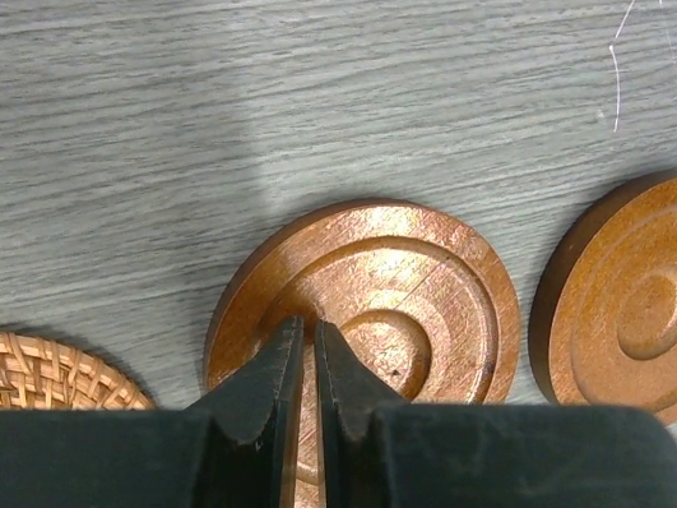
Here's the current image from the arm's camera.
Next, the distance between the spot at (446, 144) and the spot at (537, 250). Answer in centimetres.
about 5.6 cm

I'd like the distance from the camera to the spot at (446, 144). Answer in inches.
about 6.4 in

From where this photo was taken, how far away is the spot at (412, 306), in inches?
about 6.4 in

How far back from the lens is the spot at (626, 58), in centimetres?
about 17.6 cm

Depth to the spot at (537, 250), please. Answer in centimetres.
about 18.5 cm

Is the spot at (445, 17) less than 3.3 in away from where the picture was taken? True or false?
false

